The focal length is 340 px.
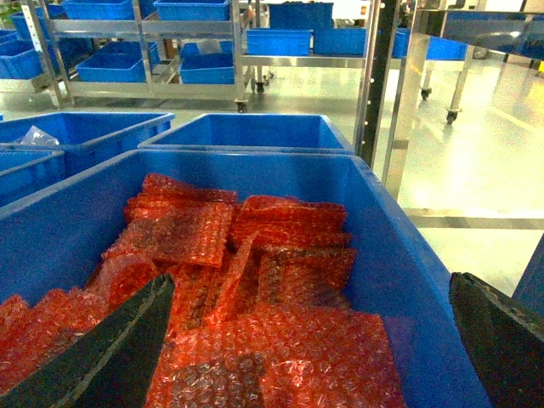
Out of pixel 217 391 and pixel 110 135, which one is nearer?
pixel 217 391

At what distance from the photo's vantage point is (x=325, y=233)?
43.0cm

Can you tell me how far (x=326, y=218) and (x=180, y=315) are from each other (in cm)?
22.0

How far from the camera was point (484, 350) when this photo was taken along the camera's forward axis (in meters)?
0.085

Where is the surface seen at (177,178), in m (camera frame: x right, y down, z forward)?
(-0.153, -0.050, 0.524)

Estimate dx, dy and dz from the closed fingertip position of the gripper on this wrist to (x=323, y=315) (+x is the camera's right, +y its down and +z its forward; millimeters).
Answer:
(27, 58, 164)

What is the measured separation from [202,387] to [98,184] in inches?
11.50

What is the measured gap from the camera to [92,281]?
0.387 m

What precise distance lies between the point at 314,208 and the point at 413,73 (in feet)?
1.464

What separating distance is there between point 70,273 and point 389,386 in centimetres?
32.3

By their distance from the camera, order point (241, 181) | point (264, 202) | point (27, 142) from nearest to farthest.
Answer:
point (264, 202) → point (241, 181) → point (27, 142)

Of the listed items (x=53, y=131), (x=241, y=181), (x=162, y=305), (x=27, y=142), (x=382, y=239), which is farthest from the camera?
(x=53, y=131)

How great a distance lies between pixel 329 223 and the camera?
44.0 centimetres

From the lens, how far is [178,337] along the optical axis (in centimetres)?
26.2

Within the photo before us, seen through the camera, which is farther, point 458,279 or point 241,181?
point 241,181

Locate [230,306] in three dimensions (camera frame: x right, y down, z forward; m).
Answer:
(-0.040, 0.082, 0.295)

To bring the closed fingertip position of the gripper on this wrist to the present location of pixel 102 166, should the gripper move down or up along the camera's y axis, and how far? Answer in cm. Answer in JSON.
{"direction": "up", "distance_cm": 8.0}

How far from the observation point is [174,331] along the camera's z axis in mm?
273

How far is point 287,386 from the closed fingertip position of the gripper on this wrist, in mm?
138

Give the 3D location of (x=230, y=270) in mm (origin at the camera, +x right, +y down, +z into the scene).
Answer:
(-47, 60, 350)

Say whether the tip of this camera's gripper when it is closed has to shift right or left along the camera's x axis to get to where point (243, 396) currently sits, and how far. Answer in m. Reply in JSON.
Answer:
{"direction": "left", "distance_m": 0.030}

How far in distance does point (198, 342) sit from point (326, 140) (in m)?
0.601

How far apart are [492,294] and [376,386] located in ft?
0.501

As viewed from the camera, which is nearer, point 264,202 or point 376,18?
point 264,202

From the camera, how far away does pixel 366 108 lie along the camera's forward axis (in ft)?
2.473

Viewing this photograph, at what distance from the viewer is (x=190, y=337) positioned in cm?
26.0

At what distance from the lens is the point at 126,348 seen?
0.075 metres
